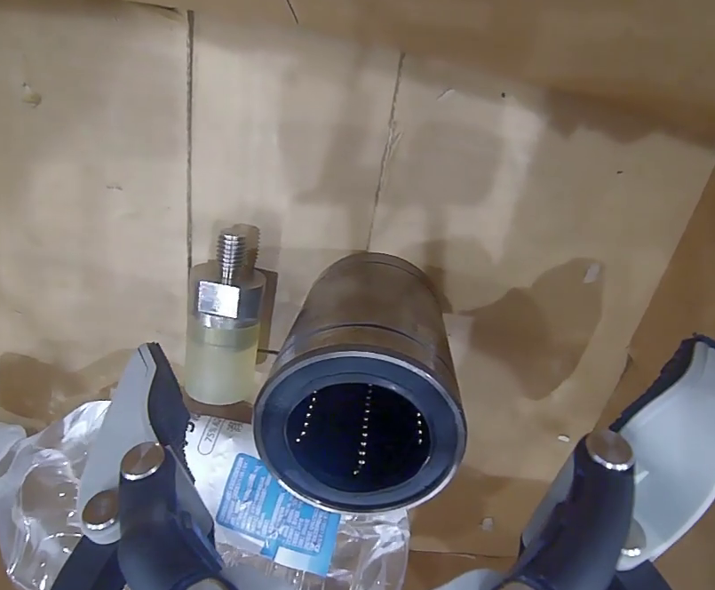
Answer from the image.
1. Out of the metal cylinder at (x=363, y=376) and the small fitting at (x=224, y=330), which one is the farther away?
small fitting
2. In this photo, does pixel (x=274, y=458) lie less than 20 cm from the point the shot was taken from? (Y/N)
Y
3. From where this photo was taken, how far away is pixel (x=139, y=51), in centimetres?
12.8
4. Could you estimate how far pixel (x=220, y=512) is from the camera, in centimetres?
15.1
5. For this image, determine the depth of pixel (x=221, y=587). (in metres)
0.058
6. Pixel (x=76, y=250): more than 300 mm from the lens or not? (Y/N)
N
